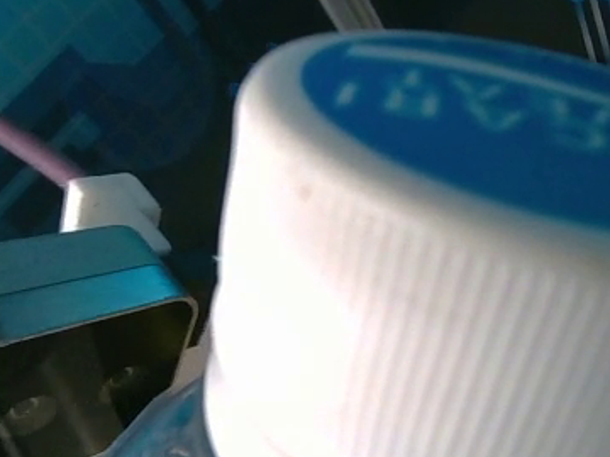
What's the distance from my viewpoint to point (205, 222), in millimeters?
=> around 863 millimeters
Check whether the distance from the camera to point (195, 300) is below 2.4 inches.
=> no
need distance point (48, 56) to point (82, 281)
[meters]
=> around 0.674 meters
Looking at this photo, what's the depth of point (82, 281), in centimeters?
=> around 11.6 centimeters
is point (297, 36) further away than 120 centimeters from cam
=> no
